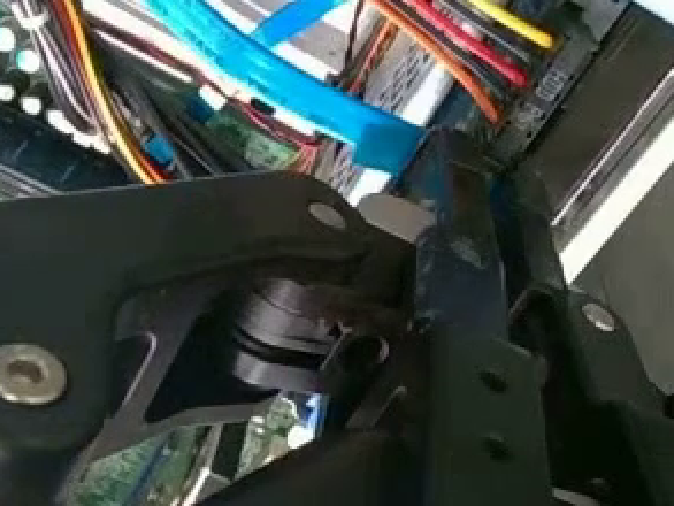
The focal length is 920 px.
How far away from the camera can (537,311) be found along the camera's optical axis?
12.7cm

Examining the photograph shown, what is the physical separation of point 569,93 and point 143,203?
0.268ft

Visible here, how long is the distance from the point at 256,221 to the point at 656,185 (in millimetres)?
207

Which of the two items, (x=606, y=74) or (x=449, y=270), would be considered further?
(x=606, y=74)

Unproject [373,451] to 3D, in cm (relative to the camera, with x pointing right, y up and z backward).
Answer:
(0.4, -1.8, -8.5)

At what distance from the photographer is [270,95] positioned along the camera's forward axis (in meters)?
0.157

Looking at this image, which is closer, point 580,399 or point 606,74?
point 580,399

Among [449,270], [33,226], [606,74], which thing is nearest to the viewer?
[33,226]

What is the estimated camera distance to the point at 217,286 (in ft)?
0.322

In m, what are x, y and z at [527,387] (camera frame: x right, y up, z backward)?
(0.019, -0.014, -0.091)

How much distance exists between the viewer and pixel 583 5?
143mm

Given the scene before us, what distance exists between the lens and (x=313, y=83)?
0.156 meters

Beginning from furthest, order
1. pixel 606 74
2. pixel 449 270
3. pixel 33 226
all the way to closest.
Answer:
pixel 606 74 → pixel 449 270 → pixel 33 226

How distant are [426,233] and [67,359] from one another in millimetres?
57

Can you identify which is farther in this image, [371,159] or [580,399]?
[371,159]

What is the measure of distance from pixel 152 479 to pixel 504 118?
0.278 metres

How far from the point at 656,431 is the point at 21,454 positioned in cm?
6.3

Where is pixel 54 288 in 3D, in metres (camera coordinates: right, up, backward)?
(-0.025, -0.003, -0.082)

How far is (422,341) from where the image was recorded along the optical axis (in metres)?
0.094

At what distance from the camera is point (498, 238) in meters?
0.141

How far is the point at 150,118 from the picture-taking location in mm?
257

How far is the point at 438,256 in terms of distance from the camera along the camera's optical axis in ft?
0.372
